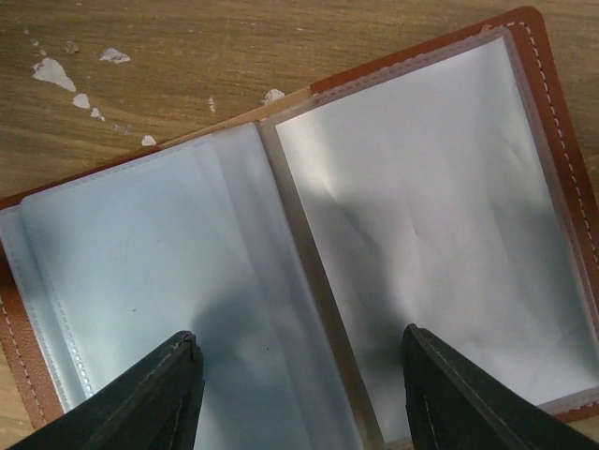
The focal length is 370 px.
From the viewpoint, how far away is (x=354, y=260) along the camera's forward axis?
0.10m

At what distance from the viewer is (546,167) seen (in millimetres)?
95

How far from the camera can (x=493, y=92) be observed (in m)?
0.09

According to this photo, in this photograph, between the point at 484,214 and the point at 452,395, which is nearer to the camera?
the point at 452,395

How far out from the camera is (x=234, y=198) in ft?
0.31

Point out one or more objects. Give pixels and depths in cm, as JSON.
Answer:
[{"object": "card holder", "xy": [566, 142], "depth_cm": 9.5}]

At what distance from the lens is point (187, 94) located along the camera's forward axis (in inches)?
4.08

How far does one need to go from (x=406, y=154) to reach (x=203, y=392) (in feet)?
0.27

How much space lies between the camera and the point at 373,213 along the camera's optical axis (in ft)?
0.32

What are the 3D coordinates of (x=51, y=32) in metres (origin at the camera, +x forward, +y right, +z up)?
(0.106, -0.073, 0.057)

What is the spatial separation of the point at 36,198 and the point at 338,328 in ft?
0.29

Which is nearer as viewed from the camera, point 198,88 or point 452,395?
point 452,395

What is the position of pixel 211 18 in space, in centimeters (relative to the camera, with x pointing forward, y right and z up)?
(10.3, -2.6, 5.9)

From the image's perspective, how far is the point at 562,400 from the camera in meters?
0.10

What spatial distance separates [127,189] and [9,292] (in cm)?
4.3

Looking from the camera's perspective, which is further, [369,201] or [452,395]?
[369,201]

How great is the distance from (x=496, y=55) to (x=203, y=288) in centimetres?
9.7

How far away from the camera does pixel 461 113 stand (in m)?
0.09
